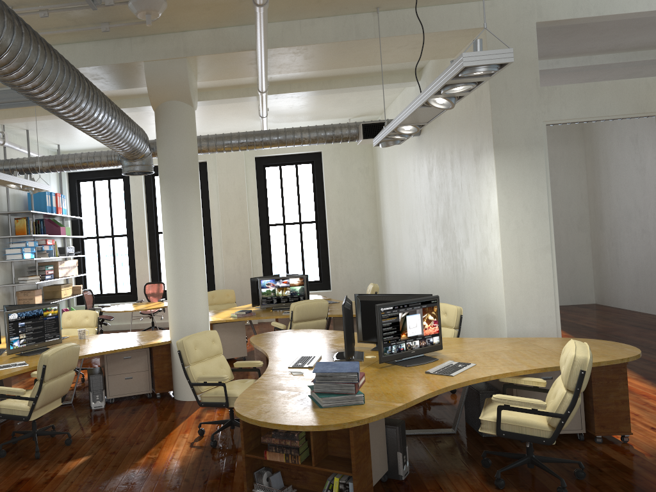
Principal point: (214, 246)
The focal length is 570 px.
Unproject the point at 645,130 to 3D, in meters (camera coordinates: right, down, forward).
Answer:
(8.19, -2.20, 10.80)

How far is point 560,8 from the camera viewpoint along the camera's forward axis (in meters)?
6.32

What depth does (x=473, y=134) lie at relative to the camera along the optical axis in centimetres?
698

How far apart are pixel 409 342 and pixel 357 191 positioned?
8.71 meters

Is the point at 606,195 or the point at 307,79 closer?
the point at 307,79

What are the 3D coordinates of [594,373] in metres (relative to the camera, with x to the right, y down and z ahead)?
(3.19, 1.07, 4.76)

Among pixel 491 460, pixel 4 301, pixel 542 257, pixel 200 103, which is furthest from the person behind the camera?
pixel 4 301

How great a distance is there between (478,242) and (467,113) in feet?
5.32

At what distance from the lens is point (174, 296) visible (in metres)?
7.06

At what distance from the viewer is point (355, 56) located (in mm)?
7103

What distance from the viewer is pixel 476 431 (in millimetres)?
5289

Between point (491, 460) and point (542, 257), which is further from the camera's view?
point (542, 257)

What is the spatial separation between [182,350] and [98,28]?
3647 mm

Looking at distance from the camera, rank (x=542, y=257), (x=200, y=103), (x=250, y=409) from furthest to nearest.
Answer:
1. (x=200, y=103)
2. (x=542, y=257)
3. (x=250, y=409)

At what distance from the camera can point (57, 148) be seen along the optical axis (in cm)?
1295

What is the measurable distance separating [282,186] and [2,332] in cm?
714

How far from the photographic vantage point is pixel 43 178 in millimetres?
13014

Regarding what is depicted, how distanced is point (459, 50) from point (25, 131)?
8042 millimetres

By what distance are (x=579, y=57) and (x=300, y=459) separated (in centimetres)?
838

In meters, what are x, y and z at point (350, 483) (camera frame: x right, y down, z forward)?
(0.88, 1.53, 3.65)

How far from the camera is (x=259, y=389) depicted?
175 inches

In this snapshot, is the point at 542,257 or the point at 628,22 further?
the point at 628,22

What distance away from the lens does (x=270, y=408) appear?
3933 millimetres
